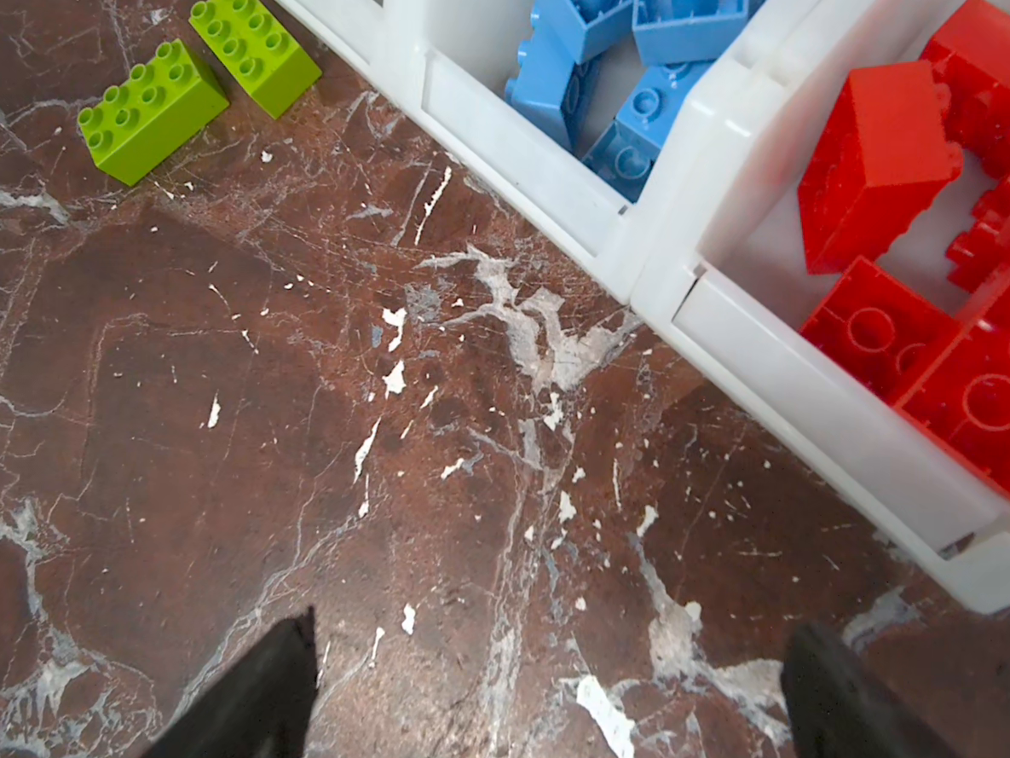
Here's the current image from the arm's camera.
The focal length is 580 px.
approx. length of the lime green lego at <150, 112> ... 6.8 cm
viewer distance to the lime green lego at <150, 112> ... 27.2 cm
